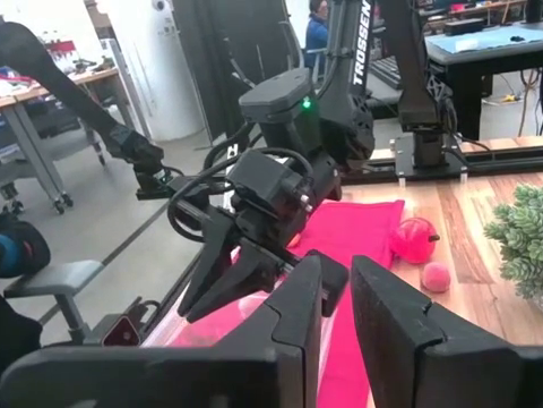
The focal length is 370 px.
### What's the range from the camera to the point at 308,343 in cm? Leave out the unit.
6.3

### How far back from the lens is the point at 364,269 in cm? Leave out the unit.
9.3

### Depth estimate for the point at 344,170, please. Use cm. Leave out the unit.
38.4

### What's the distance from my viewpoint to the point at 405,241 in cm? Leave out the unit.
45.7

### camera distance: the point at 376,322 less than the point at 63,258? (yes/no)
Yes.

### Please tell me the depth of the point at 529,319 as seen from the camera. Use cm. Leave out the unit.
35.0

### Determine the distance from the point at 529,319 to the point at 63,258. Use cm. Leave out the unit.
270.2

